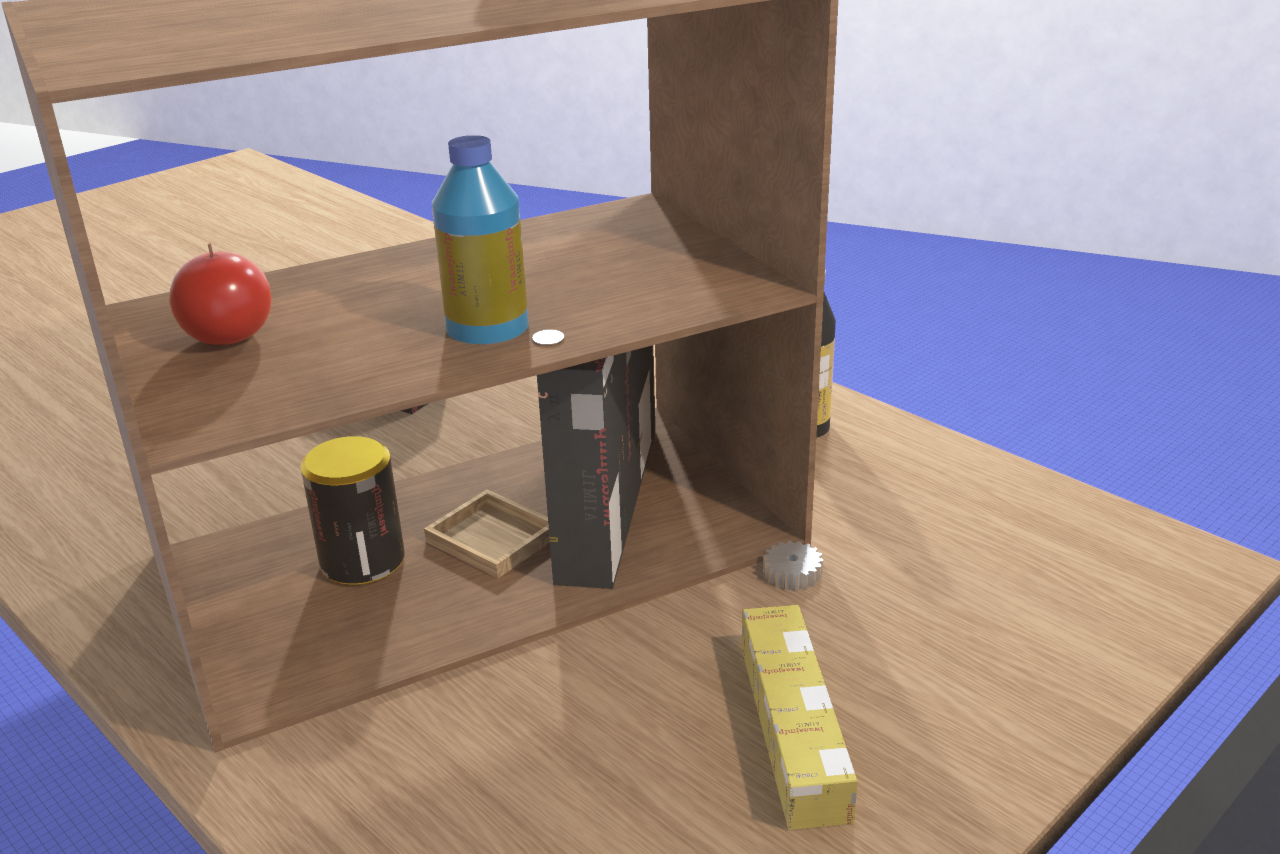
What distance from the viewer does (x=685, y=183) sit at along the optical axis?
1.141m

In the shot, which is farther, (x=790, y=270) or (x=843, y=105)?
(x=843, y=105)

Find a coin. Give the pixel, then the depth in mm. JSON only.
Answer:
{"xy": [548, 338], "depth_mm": 933}

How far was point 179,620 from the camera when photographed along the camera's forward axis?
2.798 feet

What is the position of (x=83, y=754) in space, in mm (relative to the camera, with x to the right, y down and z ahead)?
(-950, 559, 2130)

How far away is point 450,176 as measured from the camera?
2.920 feet

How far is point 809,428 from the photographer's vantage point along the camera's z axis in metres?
1.054

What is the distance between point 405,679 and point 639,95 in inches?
138.82

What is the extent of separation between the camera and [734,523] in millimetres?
1139

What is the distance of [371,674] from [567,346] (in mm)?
301

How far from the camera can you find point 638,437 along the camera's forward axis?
1.164 m

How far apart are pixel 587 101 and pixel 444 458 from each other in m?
3.269

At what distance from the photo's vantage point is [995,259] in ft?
12.681

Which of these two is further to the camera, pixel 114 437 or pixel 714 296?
pixel 114 437

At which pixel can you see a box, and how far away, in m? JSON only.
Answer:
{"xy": [595, 460], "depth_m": 0.995}

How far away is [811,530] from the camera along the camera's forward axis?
3.639 feet

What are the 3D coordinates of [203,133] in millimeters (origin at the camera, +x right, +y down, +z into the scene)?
(-1773, -1192, 5066)

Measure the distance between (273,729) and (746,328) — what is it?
0.515 meters

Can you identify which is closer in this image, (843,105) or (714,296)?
(714,296)
